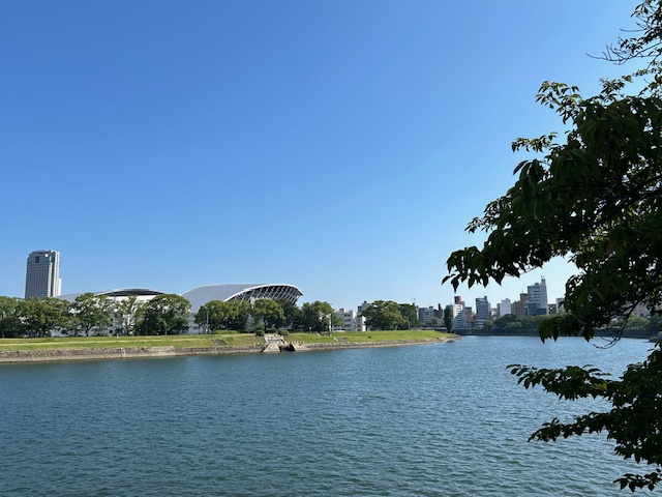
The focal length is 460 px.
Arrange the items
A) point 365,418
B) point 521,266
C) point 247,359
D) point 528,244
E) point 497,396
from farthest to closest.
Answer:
point 247,359
point 497,396
point 365,418
point 521,266
point 528,244

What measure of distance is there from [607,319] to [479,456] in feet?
46.9

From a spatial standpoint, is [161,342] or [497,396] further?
[161,342]

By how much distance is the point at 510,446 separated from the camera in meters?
18.4

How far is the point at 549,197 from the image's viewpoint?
2.79 meters

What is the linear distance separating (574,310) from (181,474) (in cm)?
1557

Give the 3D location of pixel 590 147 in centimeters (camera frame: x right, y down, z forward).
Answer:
(167, -65, 296)

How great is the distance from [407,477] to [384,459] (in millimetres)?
1964

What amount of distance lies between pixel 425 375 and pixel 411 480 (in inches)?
1180

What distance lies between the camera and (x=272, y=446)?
18.8 metres

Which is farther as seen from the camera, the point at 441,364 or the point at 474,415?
the point at 441,364

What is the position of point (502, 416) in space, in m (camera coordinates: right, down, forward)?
(8.82, 8.66, 23.70)

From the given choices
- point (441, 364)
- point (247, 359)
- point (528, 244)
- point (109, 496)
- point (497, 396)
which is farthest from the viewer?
point (247, 359)

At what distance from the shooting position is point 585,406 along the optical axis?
25500 millimetres

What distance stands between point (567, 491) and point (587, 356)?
59.2 m

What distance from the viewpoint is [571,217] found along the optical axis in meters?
3.68

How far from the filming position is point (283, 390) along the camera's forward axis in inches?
1339

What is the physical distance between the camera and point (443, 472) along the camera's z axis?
51.3 feet

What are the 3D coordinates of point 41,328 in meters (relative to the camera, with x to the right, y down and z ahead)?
(-48.48, 13.44, 77.12)

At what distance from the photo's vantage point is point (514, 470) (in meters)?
15.7

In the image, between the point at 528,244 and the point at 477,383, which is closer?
the point at 528,244

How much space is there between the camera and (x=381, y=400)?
2947 cm

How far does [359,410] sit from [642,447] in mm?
21990
